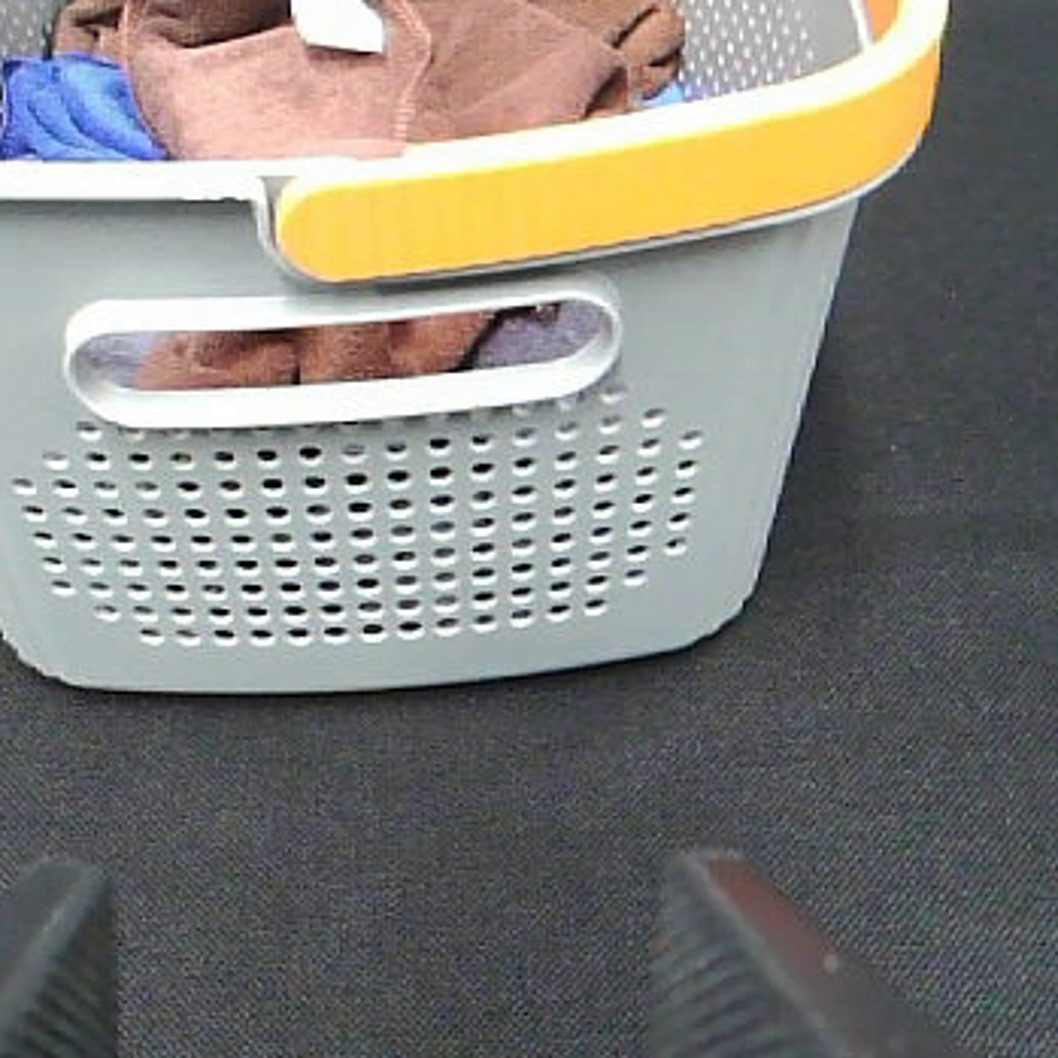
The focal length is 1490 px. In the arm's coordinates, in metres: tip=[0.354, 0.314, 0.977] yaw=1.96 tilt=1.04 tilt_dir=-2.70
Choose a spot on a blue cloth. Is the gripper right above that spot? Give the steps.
Blue cloth: pixel (56, 116)
Spot straight below the gripper: below the image
Offset right in the image ≈ -0.117 m
Offset up in the image ≈ 0.380 m
Image right, in the arm's axes = (cos(yaw), sin(yaw)) = (cos(1.96), sin(1.96)) = (-0.379, 0.925)
Image up, in the arm's axes = (-sin(yaw), cos(yaw)) = (-0.925, -0.379)
Move = offset right · image right + offset up · image up = -0.117 · (-0.379, 0.925) + 0.380 · (-0.925, -0.379) = (-0.307, -0.252) m
New position = tip + move = (0.354, 0.314) + (-0.307, -0.252) = (0.047, 0.062) m
Distance to move = √((-0.307)² + (-0.252)²) = 0.397 m
Lined up (within 0.02 m)? 0.397 ≥ 0.02, so no
